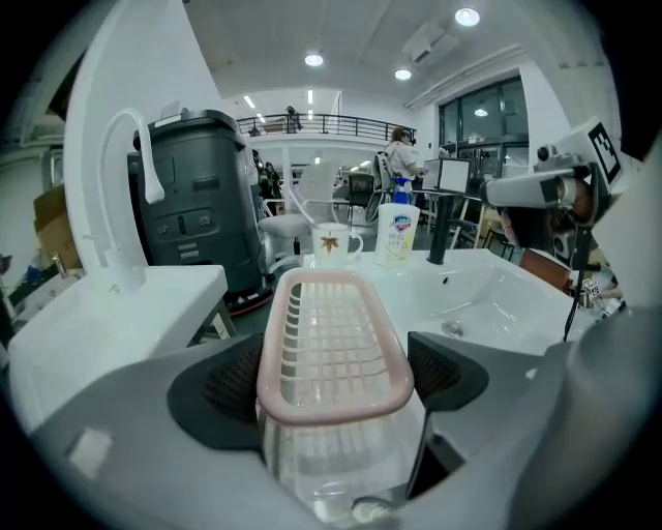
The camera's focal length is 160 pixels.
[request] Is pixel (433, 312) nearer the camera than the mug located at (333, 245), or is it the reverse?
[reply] The mug located at (333, 245).
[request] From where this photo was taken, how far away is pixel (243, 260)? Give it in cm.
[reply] 73.2 cm.
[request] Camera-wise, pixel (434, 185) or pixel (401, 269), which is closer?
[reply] Pixel (401, 269).
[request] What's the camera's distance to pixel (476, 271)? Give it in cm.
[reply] 34.7 cm.
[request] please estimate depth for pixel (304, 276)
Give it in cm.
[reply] 13.1 cm.
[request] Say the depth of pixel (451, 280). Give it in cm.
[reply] 34.1 cm.
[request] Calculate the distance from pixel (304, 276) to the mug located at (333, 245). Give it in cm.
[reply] 16.9 cm.
